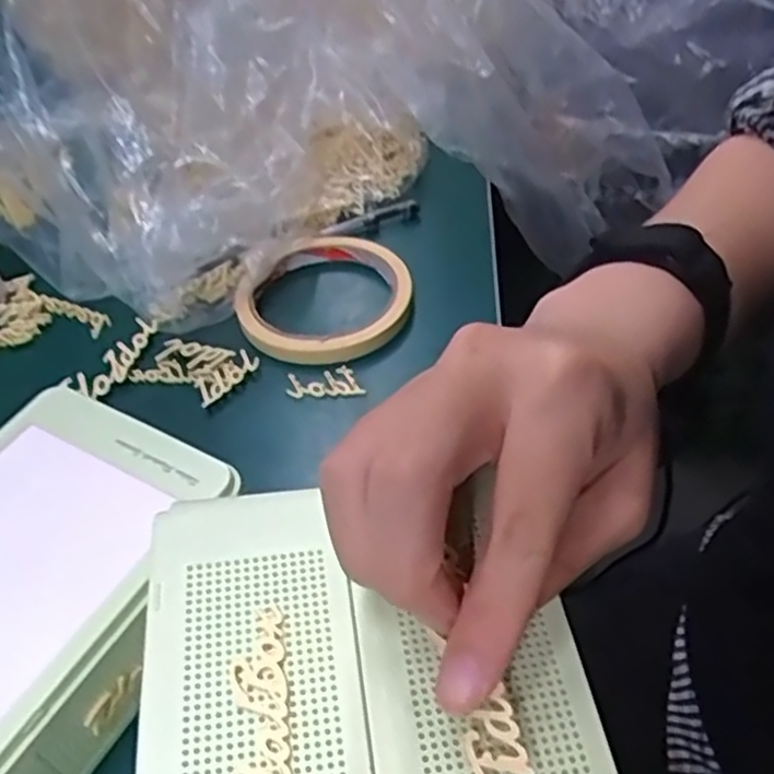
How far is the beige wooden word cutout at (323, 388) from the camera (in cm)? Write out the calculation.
Endpoints: (286, 392), (364, 389)
Actual size ≈ 4.0 cm
Size in the image = √((364 − 286)² + (392 − 389)²) = 78 px
Focal length ≈ 780 px
Depth = focal length × actual size ÷ size in the image = 780 × 4.0 ÷ 78 = 40.0 cm
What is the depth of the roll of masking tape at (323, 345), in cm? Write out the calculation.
Endpoints: (233, 301), (412, 299)
Actual size ≈ 9.6 cm
Size in the image = √((412 − 233)² + (301 − 299)²) = 179 px
Depth = focal length × actual size ÷ size in the image = 780 × 9.6 ÷ 179 = 41.8 cm
